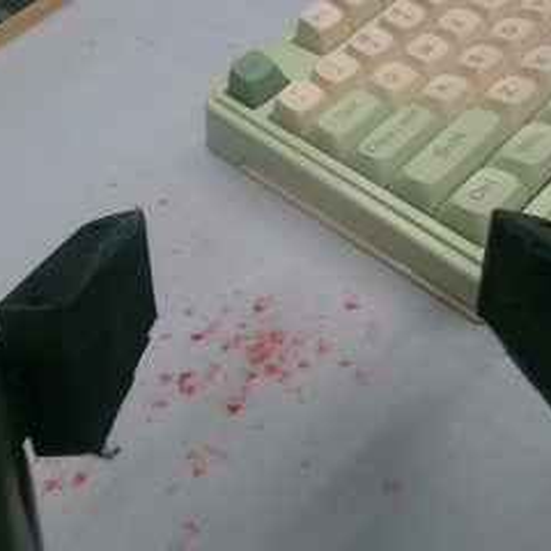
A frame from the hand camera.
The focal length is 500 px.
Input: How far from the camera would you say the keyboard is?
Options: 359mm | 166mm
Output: 166mm
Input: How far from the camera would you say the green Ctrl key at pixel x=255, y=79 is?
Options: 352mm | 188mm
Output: 188mm
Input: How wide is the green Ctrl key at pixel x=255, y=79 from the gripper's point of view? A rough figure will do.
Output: 19mm
